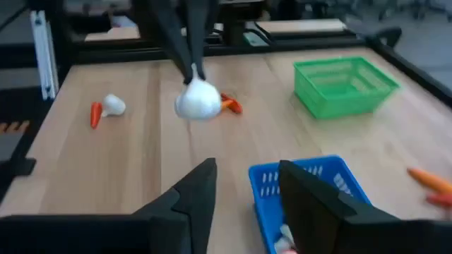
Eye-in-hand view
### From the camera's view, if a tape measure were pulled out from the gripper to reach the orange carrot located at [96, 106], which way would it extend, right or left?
Left.

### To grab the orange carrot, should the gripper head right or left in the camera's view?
Left.

